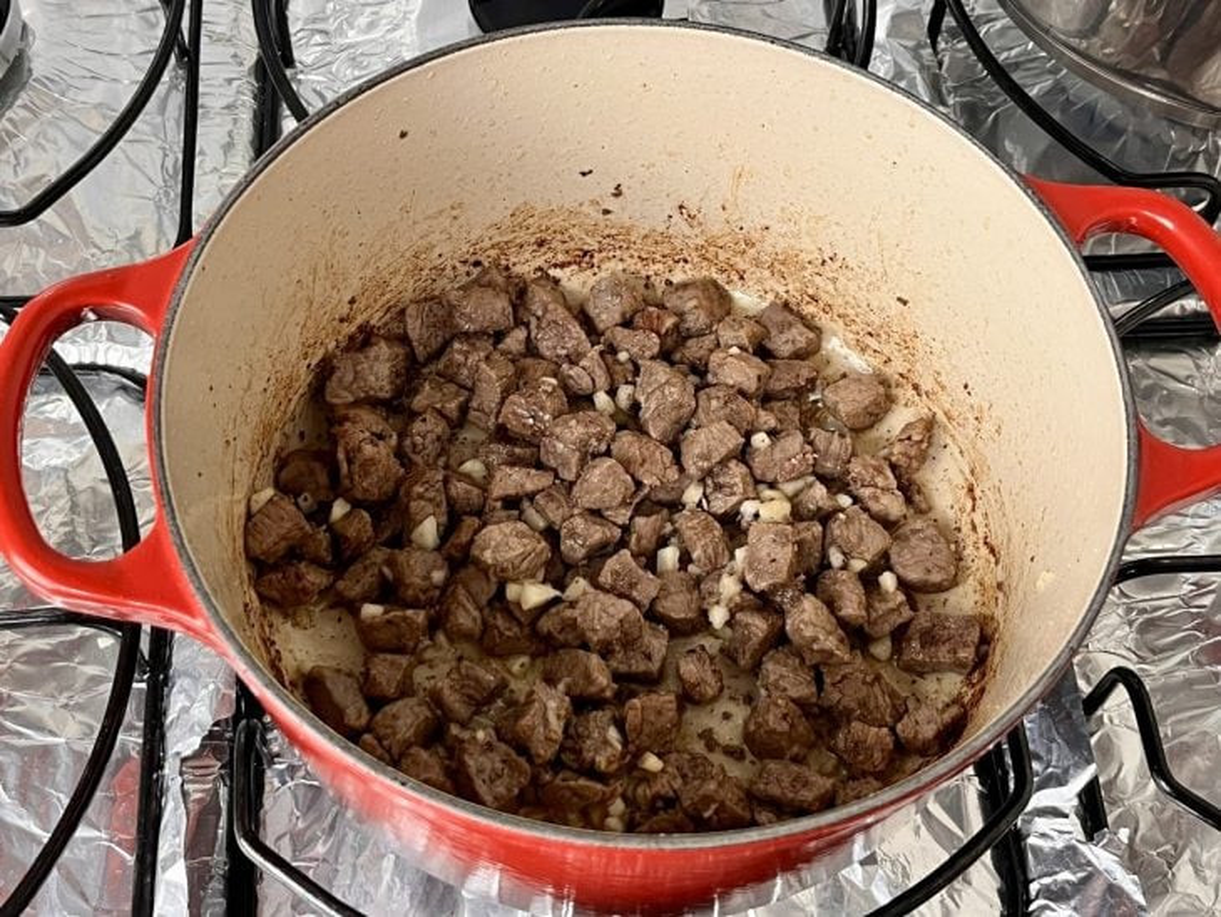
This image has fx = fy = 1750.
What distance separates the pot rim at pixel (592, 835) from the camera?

406 millimeters

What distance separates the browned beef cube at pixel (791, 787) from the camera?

507 millimeters

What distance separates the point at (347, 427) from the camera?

564 millimeters

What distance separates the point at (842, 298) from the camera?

612 millimeters

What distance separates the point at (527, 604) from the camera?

544 millimeters

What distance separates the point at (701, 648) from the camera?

543 millimeters

